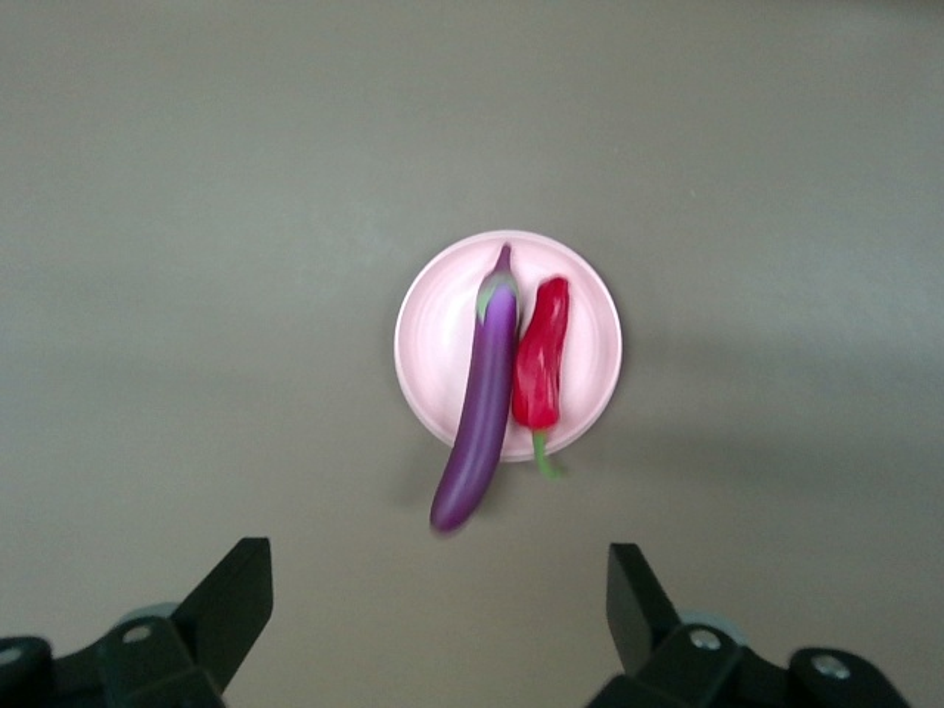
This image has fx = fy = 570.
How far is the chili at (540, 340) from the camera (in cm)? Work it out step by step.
True span ≈ 14.5 cm
Endpoints: (532, 446), (546, 281)
Span in pixels = √((546 - 532)² + (446 - 281)²) = 166 px
Distance from the camera = focal length × true span / span in pixels = 570 × 14.5 / 166 = 49.8 cm
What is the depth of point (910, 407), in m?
0.491
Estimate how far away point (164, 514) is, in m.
0.582
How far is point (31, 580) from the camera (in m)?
0.608
